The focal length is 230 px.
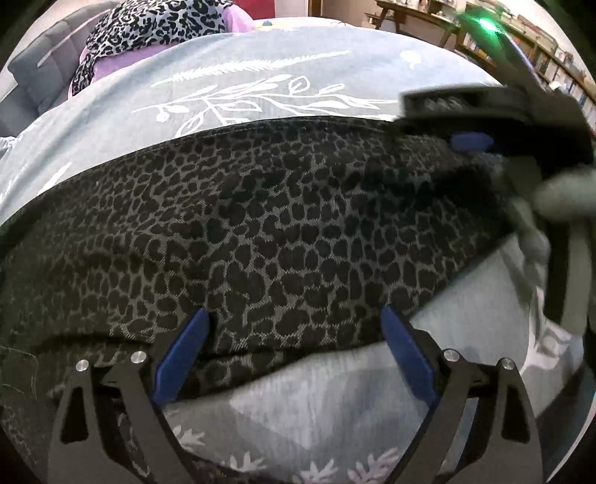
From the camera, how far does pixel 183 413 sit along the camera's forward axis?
0.079 m

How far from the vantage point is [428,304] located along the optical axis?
10.5 centimetres

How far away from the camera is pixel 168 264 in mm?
112

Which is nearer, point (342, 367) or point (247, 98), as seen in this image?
point (342, 367)

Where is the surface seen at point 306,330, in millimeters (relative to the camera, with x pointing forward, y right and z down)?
(102, 5, 40)

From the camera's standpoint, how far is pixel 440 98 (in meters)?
0.088

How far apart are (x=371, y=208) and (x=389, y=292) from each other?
4.9 cm

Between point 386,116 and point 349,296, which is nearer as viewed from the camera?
point 349,296

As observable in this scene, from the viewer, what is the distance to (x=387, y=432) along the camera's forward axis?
0.076m

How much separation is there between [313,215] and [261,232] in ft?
0.099

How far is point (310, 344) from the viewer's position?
99mm

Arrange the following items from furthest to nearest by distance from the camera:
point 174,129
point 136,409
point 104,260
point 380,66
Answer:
point 380,66 > point 174,129 > point 104,260 > point 136,409

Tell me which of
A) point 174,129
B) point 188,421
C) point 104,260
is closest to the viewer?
point 188,421

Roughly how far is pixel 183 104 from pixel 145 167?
110 millimetres

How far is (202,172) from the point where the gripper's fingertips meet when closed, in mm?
104

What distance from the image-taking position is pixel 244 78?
0.217 metres

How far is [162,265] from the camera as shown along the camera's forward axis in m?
0.111

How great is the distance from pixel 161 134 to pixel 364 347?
231 mm

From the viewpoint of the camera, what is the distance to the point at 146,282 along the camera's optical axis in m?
0.109

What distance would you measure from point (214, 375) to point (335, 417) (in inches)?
2.35

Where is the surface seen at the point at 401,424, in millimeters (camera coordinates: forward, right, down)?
(78, 53, 88)

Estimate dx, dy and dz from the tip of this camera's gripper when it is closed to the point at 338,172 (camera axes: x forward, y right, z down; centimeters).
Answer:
(0.2, 2.7, -8.0)

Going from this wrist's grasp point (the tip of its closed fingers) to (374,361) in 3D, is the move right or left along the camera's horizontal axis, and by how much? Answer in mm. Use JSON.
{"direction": "right", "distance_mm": 39}

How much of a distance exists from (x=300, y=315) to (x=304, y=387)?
3.5 centimetres

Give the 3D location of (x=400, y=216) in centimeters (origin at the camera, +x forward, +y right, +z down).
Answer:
(12.6, 6.4, -1.8)

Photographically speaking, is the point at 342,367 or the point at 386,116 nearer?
the point at 342,367

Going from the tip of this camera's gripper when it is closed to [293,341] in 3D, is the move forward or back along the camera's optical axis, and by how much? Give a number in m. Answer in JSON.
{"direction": "back", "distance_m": 0.031}
